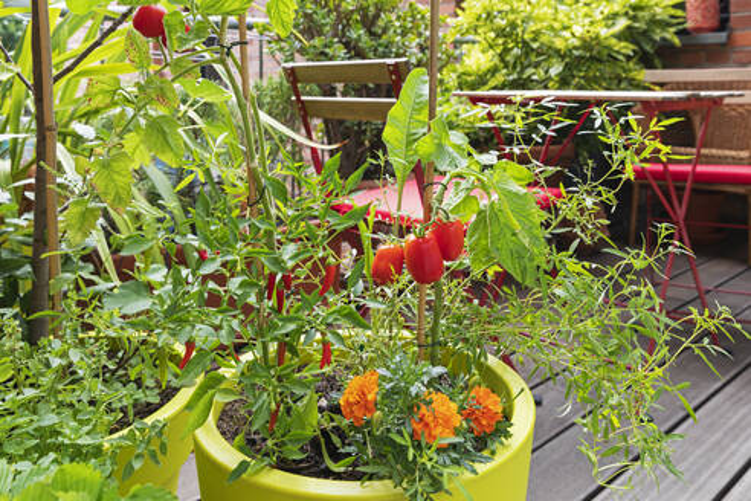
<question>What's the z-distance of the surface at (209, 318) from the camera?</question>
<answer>I'd say 154.0 centimetres.</answer>
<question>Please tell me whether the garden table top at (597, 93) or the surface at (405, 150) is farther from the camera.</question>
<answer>the garden table top at (597, 93)</answer>
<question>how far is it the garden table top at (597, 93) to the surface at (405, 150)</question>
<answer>About 115.1 centimetres, straight-line.</answer>
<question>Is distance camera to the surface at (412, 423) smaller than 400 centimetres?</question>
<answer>yes</answer>
